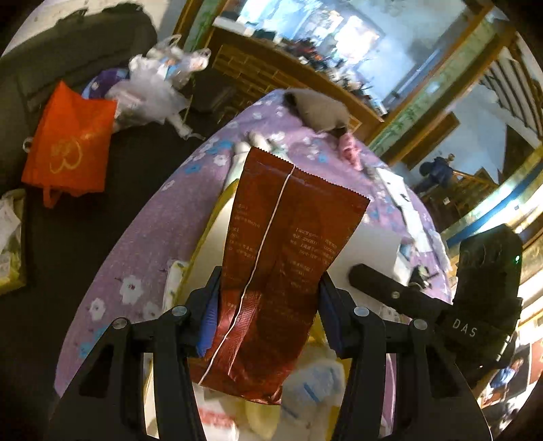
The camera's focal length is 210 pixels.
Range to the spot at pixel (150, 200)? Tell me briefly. Close to 209 millimeters.
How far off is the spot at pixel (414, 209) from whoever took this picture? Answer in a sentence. I'd estimate 664 millimeters.
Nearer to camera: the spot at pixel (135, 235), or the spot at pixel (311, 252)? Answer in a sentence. The spot at pixel (311, 252) is the nearer one.
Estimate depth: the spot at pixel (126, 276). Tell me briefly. Approximately 156 millimeters.
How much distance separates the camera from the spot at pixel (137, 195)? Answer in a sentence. The depth is 537 millimeters.
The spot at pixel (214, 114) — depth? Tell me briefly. 952 millimeters or so.
